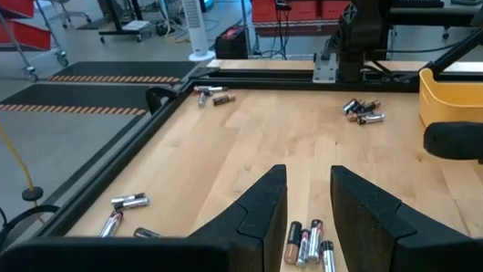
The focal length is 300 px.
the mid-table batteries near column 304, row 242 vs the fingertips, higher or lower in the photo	Lower.
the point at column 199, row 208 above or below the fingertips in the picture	Below.
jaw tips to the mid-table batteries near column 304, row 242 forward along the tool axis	175 mm.
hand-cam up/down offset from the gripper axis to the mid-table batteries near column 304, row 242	Down: 184 mm.
